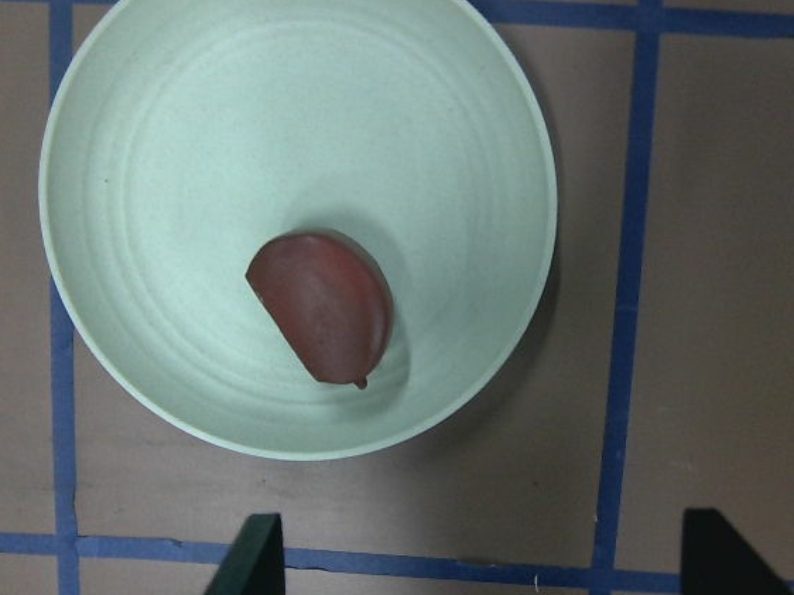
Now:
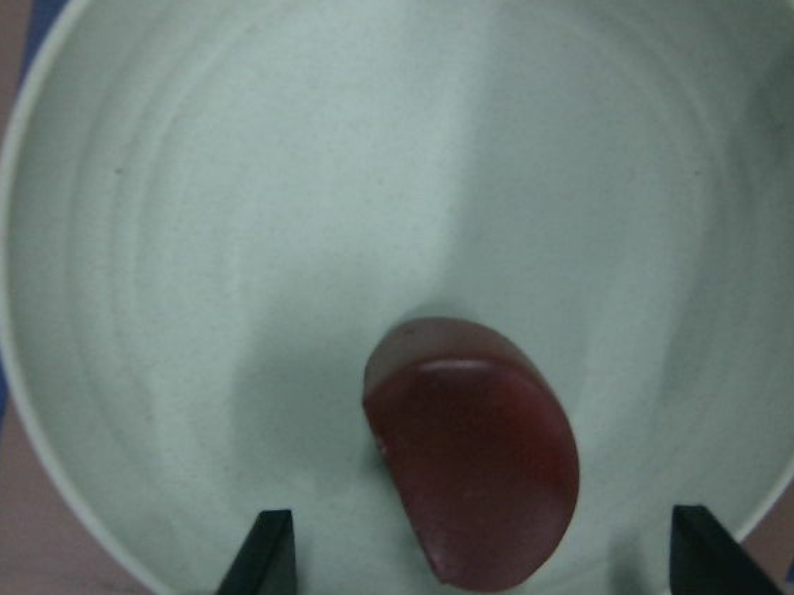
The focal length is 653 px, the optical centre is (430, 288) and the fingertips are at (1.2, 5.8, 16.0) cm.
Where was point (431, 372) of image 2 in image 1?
[274, 248]
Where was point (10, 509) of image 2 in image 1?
[86, 399]
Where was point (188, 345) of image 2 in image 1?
[166, 278]
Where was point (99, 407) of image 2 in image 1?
[118, 317]
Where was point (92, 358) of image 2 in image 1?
[110, 289]
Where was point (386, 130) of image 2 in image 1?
[250, 126]
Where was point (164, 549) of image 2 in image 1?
[166, 395]
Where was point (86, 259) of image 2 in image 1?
[97, 233]
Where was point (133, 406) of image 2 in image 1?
[139, 317]
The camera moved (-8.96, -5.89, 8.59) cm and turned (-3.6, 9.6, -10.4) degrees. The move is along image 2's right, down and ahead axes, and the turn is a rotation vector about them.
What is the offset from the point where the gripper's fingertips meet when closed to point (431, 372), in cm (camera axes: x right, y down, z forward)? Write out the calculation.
Match in image 1: (274, 248)
Lens distortion: small
With the camera's turn undone = (274, 248) rotated by (3.6, -9.6, 10.4) degrees = (166, 164)
Shift in x = 166 - 431 = -265 px
Pixels from centre = 166 - 430 = -264 px
Depth = (focal length · move right - pixels from centre · move ahead) / shift = (653 · (-8.96) - (-264) · 8.59) / (-265) = (-5850.88 - (-2267.76)) / (-265) = -3583.12 / (-265) = 13.5 cm
Right of the camera = (x - centre x) · depth / focal length = (431 - 430) · 13.5 / 653 = 0.0 cm
Down from the camera = (y - centre y) · depth / focal length = (372 - 288) · 13.5 / 653 = 1.7 cm
From the fingertips = (right, down, depth) - fingertips = (0.0, 1.7, 13.5) - (1.2, 5.8, 16.0) = (-1.2, -4.1, -2.5) cm
Between the fingers? no
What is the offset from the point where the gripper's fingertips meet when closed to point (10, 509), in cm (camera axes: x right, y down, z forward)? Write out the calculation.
Match in image 1: (86, 399)
Lens distortion: small
With the camera's turn undone = (86, 399) rotated by (3.6, -9.6, 10.4) degrees = (-79, 286)
Shift in y = 286 - 509 = -223 px
Pixels from centre = 286 - 288 = -2 px
Depth = (focal length · move down - pixels from centre · move ahead) / shift = (653 · (-5.89) - (-2) · 8.59) / (-223) = (-3846.17 - (-17.18)) / (-223) = -3828.99 / (-223) = 17.2 cm
Right of the camera = (x - centre x) · depth / focal length = (10 - 430) · 17.2 / 653 = -11.1 cm
Down from the camera = (y - centre y) · depth / focal length = (509 - 288) · 17.2 / 653 = 5.8 cm
From the fingertips = (right, down, depth) - fingertips = (-11.1, 5.8, 17.2) - (1.2, 5.8, 16.0) = (-12.3, 0.0, 1.2) cm
Between the fingers? no
